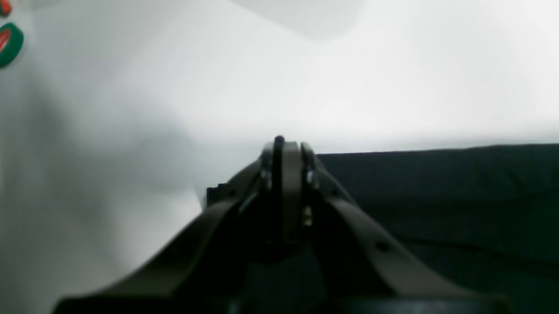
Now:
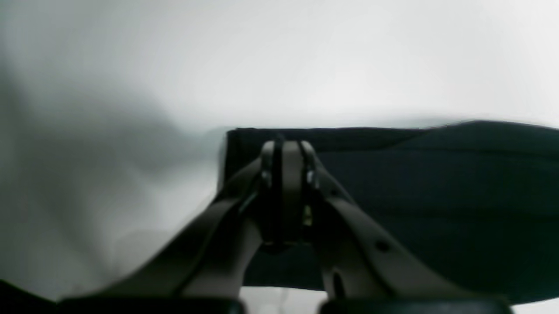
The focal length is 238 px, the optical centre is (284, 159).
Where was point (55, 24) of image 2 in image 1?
[37, 111]
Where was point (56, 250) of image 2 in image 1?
out of view
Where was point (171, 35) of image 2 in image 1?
[147, 118]
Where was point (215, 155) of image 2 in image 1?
hidden
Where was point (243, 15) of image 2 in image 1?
[219, 95]
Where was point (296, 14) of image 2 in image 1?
[271, 91]
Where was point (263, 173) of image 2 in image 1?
on the gripper
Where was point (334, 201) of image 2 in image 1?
on the gripper
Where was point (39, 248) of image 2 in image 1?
out of view
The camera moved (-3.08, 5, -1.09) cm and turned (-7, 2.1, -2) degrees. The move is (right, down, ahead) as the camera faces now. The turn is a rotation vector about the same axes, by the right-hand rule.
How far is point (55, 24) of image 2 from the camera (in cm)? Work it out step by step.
Match in image 1: (37, 111)
Lens distortion: too large to triangulate
Depth by eye ~ 23.5 cm
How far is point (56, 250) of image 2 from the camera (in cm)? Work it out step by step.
Match in image 1: out of view, so can't triangulate
Depth by eye ~ 21.8 cm
